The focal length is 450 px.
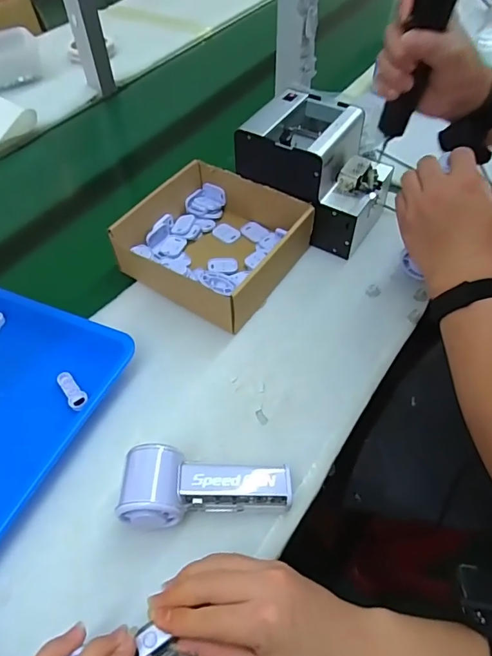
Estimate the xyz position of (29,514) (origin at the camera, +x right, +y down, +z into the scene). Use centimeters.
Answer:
(-20.2, 17.4, 42.0)

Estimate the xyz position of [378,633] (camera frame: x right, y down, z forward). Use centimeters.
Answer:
(9.6, 22.1, 32.6)

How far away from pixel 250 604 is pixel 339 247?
0.442 meters

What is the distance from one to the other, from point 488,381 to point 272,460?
0.211 meters

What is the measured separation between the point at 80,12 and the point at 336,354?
78.1 cm

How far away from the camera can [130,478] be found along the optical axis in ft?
1.300

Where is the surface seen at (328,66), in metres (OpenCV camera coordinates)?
(0.220, -0.693, 1.192)

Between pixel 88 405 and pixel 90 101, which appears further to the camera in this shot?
pixel 90 101

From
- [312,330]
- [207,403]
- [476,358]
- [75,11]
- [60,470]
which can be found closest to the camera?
[476,358]

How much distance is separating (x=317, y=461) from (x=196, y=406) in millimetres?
142

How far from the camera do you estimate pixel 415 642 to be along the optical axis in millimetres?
325

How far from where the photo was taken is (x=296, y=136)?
23.86 inches

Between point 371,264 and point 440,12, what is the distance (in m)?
0.281

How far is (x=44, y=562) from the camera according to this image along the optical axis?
1.320 feet

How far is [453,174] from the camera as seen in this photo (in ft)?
1.438

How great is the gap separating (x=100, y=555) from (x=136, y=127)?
0.874 metres

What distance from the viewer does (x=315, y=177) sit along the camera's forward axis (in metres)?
0.554

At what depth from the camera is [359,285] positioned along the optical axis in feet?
1.932

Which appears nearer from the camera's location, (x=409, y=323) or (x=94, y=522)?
(x=94, y=522)

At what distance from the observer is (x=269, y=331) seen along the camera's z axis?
54.6 cm

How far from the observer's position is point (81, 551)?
41.3 centimetres

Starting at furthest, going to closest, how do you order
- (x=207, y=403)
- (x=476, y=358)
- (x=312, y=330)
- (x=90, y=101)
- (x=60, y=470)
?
(x=90, y=101), (x=312, y=330), (x=207, y=403), (x=60, y=470), (x=476, y=358)

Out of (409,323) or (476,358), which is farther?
(409,323)
